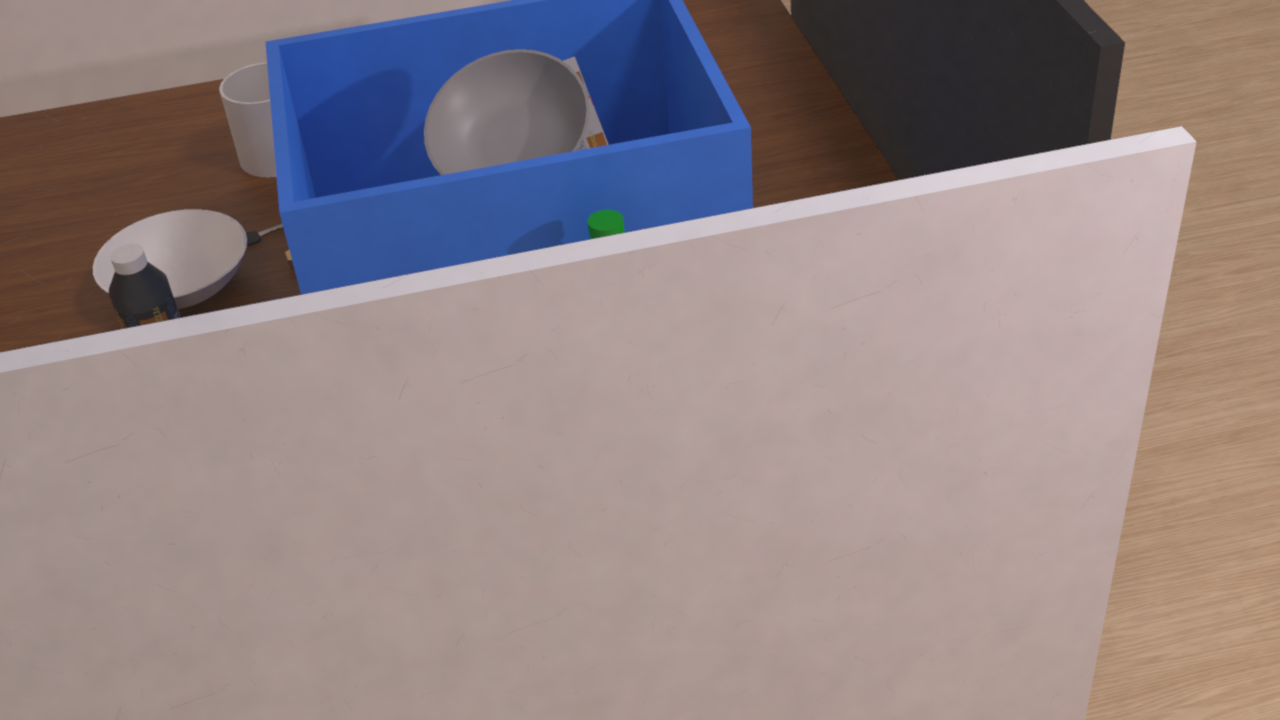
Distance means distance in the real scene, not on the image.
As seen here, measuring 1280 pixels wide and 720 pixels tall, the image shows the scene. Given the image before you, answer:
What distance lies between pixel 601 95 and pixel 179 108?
0.564m

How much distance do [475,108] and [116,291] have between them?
368 mm

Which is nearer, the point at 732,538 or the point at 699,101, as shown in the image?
the point at 732,538

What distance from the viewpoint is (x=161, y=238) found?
1606 mm

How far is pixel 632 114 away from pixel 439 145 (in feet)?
0.930

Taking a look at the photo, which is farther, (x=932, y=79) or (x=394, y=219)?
(x=932, y=79)

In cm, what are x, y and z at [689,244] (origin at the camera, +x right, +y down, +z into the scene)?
(3.2, -7.4, 99.7)

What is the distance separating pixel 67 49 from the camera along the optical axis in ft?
6.258

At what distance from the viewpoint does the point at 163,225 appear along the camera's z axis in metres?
1.606

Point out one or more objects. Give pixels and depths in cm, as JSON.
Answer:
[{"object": "bowl", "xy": [506, 112], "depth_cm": 143.9}]

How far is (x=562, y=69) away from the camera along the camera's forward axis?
141.2 cm

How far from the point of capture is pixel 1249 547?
2.100 metres

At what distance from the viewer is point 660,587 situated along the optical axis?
1198 mm

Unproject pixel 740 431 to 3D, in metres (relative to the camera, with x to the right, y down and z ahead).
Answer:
(0.072, 0.051, 1.112)

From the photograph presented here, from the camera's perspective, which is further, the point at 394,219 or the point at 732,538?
the point at 394,219

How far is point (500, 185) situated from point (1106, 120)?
494 mm

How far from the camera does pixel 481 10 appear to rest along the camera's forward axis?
4.978 ft

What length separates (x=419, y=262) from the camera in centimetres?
133.5
